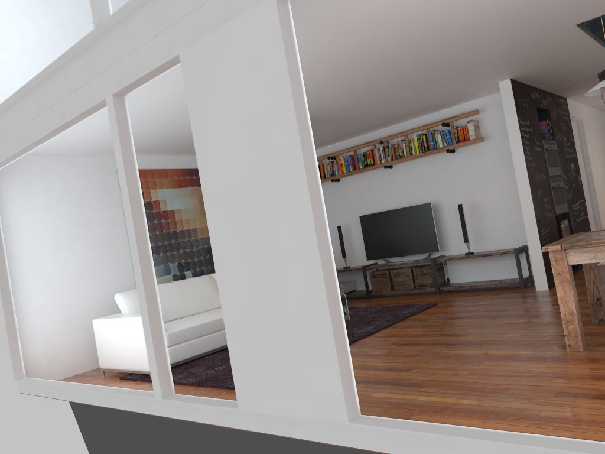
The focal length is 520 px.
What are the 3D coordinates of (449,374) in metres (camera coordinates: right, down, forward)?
(1.00, 1.00, 3.54)

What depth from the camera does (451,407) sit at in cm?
293

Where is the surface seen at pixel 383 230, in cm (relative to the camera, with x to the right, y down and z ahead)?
(121, 5, 787)

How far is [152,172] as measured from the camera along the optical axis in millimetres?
6969

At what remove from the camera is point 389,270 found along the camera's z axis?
7740 mm

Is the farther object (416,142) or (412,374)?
(416,142)

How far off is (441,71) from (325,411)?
12.9ft

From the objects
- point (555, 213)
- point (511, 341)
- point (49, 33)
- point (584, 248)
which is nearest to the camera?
point (584, 248)

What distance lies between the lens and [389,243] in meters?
7.82

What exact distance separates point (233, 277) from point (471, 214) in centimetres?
503

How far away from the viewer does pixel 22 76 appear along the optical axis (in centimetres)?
589

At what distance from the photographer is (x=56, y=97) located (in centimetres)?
429

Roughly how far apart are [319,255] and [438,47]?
2.86 metres

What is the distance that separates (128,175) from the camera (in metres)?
3.57

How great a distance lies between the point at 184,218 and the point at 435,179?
3574 mm

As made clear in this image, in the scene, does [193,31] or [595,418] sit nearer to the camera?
[595,418]

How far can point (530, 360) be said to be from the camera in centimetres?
355

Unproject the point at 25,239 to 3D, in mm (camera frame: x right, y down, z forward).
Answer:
(-2995, 131, 5657)

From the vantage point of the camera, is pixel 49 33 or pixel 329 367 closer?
pixel 329 367

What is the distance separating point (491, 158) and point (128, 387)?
517 cm

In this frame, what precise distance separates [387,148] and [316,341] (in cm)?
554

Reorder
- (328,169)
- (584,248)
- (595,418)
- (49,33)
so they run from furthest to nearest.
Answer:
(328,169), (49,33), (584,248), (595,418)

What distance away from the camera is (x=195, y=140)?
9.96ft
